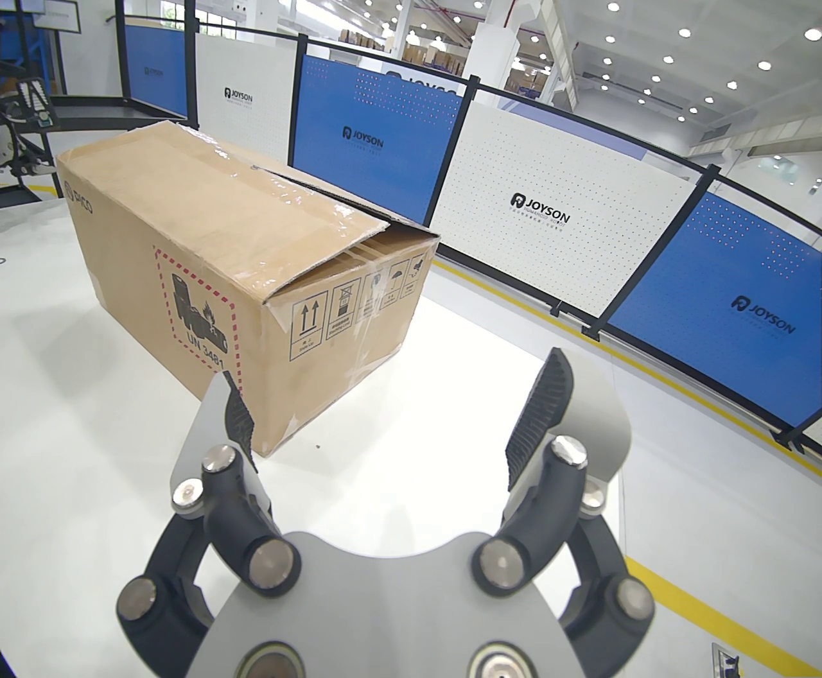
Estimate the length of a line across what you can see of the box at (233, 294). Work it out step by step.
Physical size ≈ 35.1 cm
Edge pixels: (72, 223), (385, 361)
Size in the image = √((385 − 72)² + (361 − 223)²) = 342 px
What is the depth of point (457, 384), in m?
0.418
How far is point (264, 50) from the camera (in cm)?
234.2
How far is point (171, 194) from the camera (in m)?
0.227
